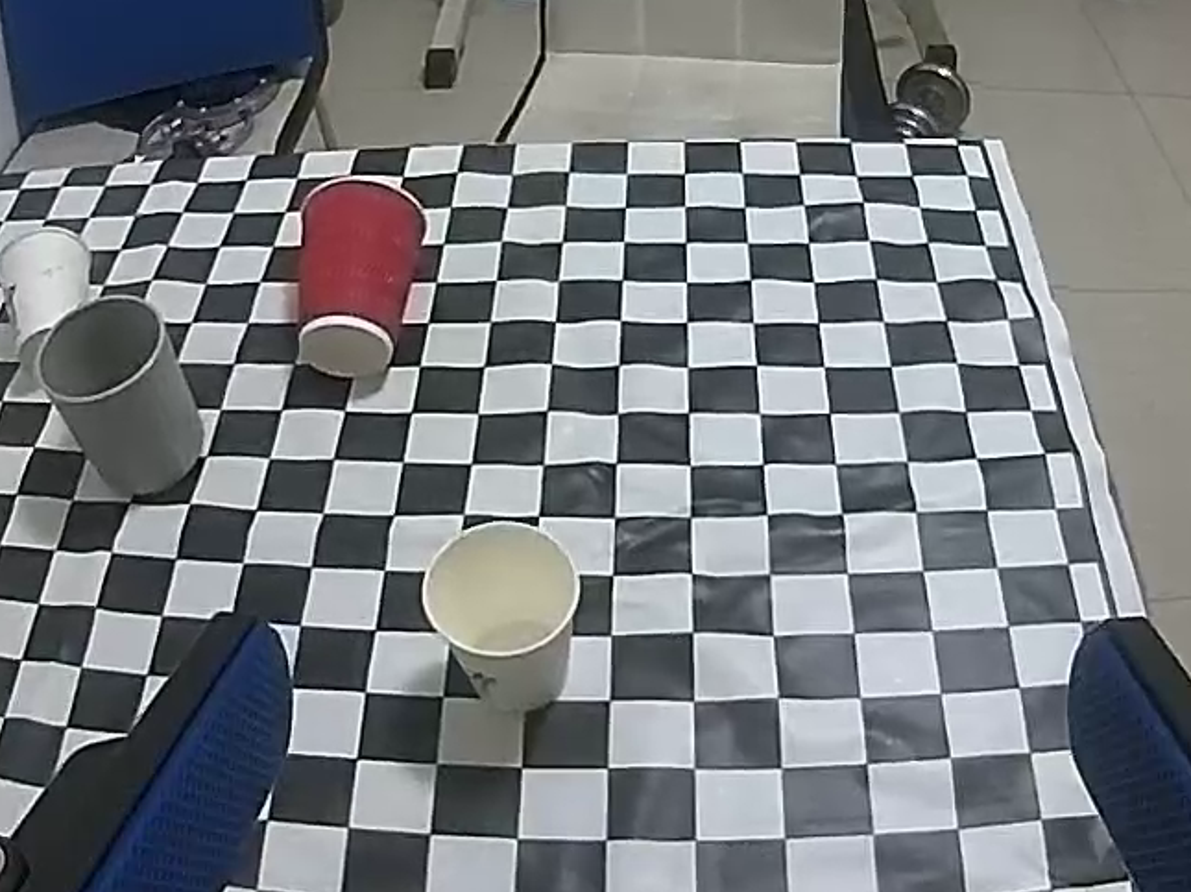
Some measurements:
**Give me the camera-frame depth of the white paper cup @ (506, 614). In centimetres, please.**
around 61 centimetres

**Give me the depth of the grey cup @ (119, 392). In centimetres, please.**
around 64 centimetres

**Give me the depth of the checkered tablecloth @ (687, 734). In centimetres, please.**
around 60 centimetres

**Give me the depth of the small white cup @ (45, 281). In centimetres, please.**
around 76 centimetres

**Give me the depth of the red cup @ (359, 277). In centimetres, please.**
around 76 centimetres

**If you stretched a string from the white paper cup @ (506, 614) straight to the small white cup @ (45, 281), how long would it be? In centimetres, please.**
around 45 centimetres

